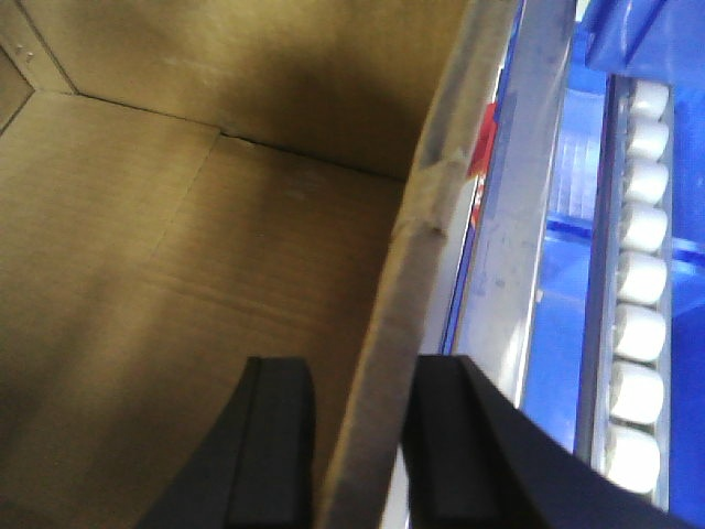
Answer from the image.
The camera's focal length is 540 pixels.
<question>Where along the depth axis is pixel (x=93, y=60), counting from the camera (millimeters)? Just the number.</question>
<answer>334</answer>
<question>Where along the depth axis is pixel (x=503, y=317), counting from the camera (millimeters)? Just the number.</question>
<answer>293</answer>
<question>Where along the depth axis is pixel (x=662, y=450), counting from the camera (millimeters)? Just the number.</question>
<answer>294</answer>
<question>Where along the depth axis is pixel (x=293, y=212), counting from the camera (millimeters)? Just the number.</question>
<answer>333</answer>
<question>Where along the depth axis is pixel (x=73, y=174), counting from the camera (millimeters)? Just the number.</question>
<answer>348</answer>
<question>Where along the depth axis is pixel (x=663, y=56), counting from the camera (millimeters)? Just the number.</question>
<answer>386</answer>
